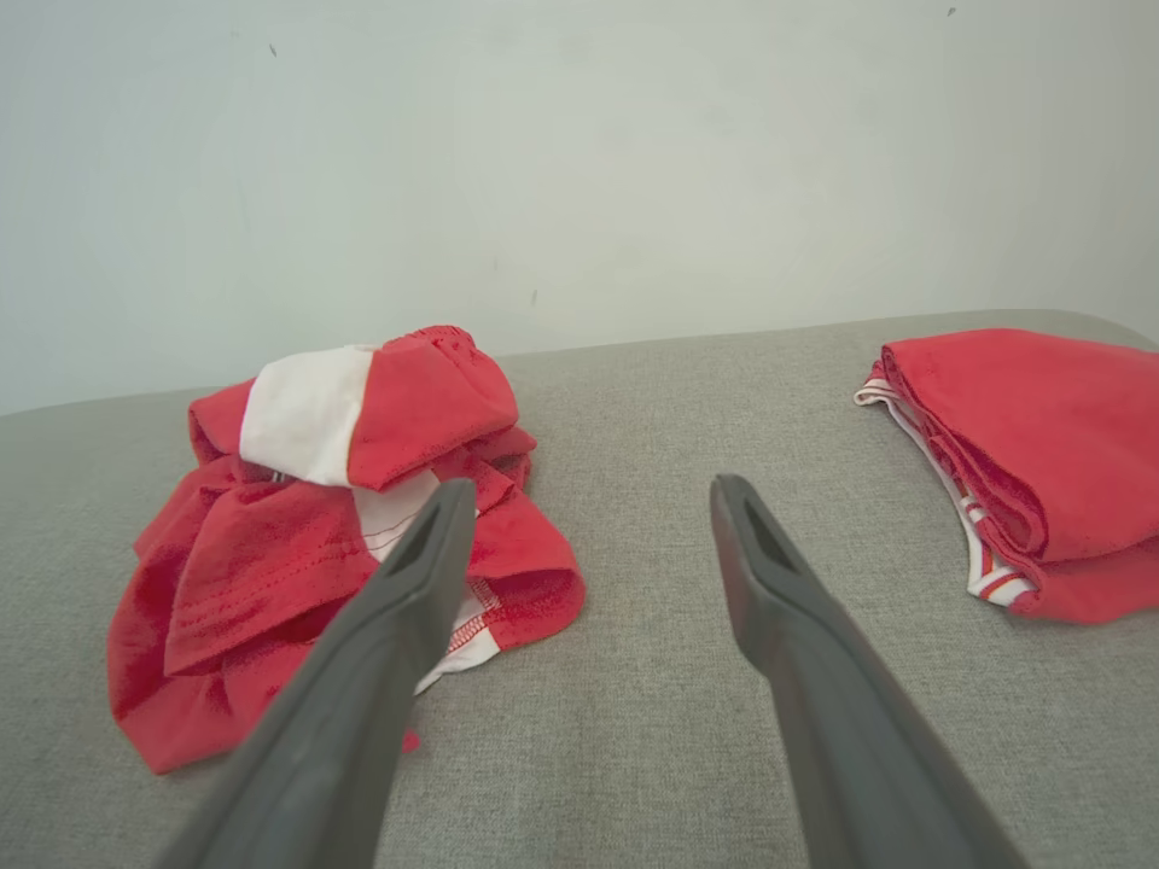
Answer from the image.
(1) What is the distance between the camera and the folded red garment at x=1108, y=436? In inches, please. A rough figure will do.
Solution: 9 inches
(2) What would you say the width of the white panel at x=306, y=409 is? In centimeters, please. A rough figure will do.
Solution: 4 centimeters
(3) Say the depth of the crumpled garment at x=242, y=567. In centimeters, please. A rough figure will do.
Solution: 18 centimeters
